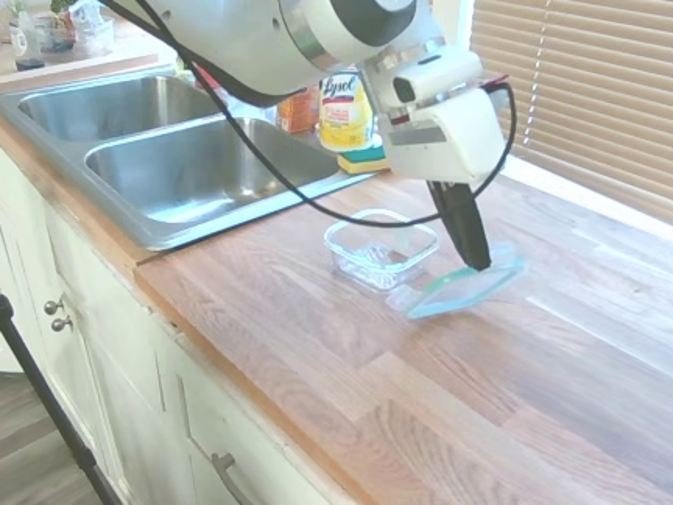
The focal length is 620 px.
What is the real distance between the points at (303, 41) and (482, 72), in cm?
15.3
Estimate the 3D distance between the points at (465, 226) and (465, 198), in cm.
2.8
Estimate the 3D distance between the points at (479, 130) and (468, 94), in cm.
3.2
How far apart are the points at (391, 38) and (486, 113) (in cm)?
10.0
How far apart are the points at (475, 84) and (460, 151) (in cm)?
6.4
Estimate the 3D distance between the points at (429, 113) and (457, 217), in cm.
12.5
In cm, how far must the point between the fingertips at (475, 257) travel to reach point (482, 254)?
1.1
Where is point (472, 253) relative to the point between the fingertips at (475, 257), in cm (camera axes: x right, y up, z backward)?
-0.6, 0.5, 1.3
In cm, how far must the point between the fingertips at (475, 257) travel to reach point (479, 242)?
2.2
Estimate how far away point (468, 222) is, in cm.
60.4
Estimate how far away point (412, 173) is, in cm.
64.6
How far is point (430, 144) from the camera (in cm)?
56.5
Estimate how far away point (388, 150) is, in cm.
68.3
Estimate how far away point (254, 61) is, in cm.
51.4
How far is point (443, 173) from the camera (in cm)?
56.6
